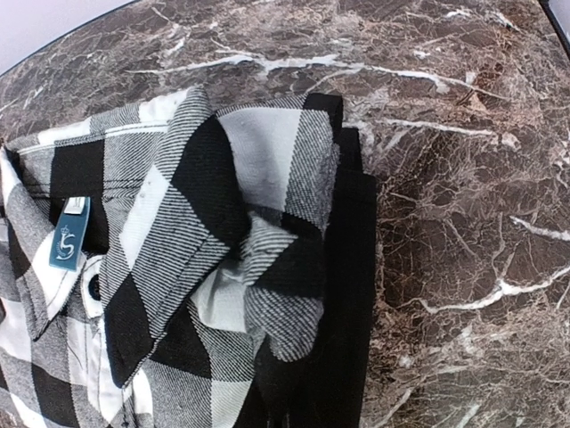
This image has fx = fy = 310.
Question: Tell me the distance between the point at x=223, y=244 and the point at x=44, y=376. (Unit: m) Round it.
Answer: 0.14 meters.

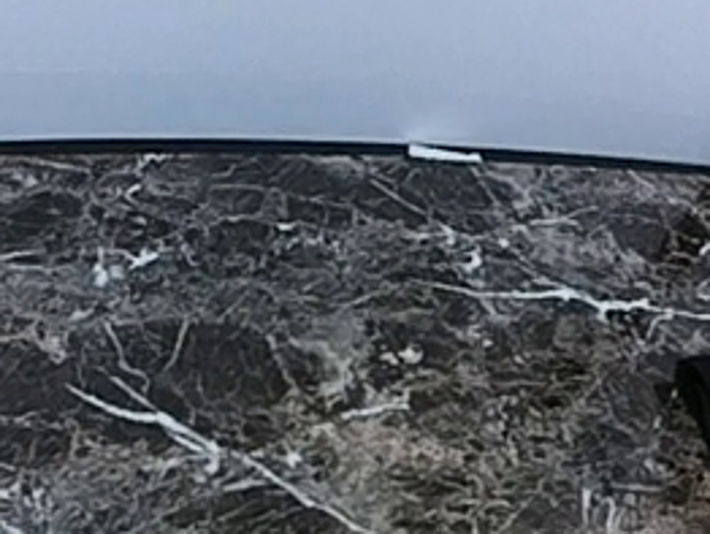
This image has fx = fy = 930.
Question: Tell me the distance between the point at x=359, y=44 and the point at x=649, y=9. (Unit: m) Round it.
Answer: 0.24 meters.

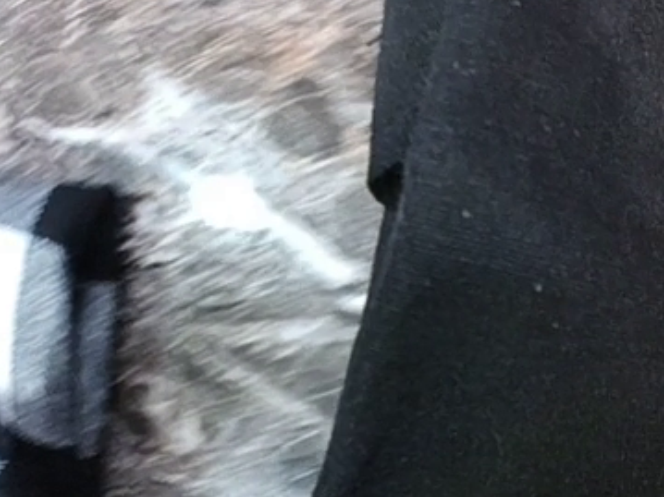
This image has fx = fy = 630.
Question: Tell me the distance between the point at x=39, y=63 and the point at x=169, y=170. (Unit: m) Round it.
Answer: 0.05 meters.

